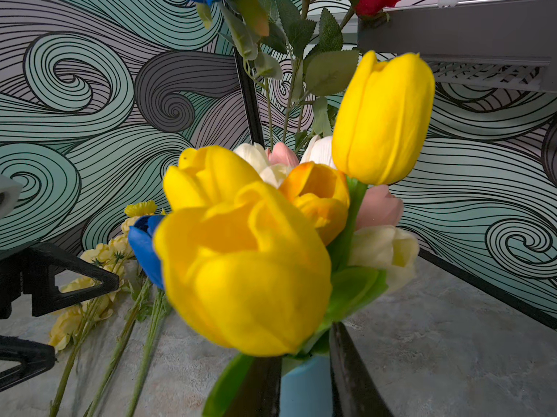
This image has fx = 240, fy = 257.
For the jaws to reach the yellow tulip located at column 383, row 116, they need to travel 1 in right, 3 in up and 1 in forward.
The gap between the jaw tips and the white tulip located at column 383, row 246 is about 2 in.
